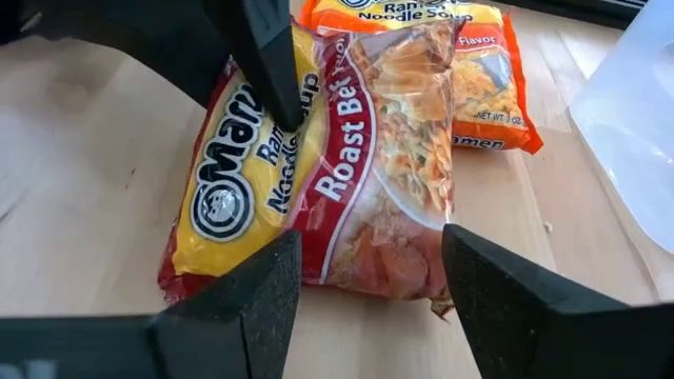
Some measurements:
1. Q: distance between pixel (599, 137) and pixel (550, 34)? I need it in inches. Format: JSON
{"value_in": 4.6}
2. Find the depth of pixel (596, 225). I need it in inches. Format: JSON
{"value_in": 6.8}
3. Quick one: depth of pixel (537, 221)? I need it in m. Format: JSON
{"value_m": 0.169}
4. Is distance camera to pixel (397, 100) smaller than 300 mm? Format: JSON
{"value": true}
